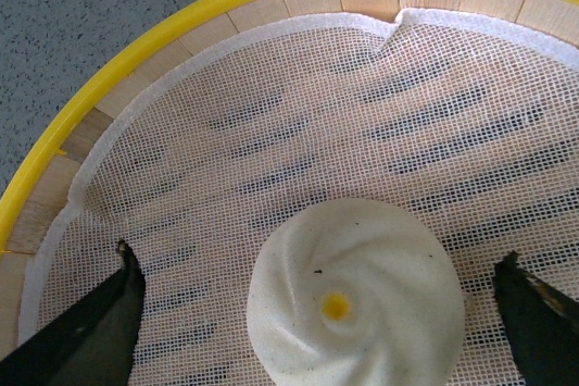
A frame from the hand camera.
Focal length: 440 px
Q: how much do we shift the wrist sideways to center the fingers on the steamer basket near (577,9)
A: 2.6 inches right
Q: How far ahead along the tool axis is the steamer basket from the TCP?
A: ~1.5 inches
Q: How far is the steamer basket displaced vertically from the end effector's aim, in the end effector frame?
A: 2.1 inches up
